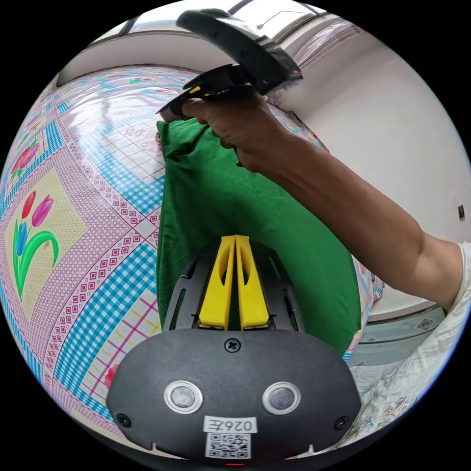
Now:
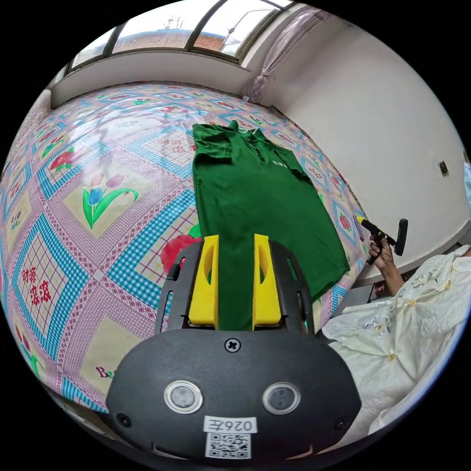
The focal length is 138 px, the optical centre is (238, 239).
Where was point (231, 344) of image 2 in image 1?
on the gripper
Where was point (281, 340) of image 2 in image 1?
on the gripper
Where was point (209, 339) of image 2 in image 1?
on the gripper
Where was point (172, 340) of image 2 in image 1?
on the gripper
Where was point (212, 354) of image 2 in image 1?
on the gripper
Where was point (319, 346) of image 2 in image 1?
on the gripper
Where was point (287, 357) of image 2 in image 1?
on the gripper
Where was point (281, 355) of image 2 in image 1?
on the gripper
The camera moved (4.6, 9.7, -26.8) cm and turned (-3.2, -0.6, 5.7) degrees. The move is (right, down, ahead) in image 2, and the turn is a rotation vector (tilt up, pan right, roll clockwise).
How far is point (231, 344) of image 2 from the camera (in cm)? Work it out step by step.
Match in image 1: it moves with the camera, so can't triangulate
Depth by eye: about 4.8 cm
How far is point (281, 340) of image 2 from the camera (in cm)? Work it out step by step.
Match in image 1: it moves with the camera, so can't triangulate
Depth by eye: about 4.7 cm
